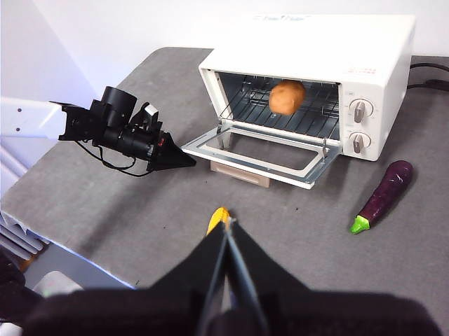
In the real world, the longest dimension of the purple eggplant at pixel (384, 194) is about 152 mm.
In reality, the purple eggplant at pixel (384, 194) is 38 mm wide.
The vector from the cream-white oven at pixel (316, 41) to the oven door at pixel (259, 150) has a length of 257 mm.
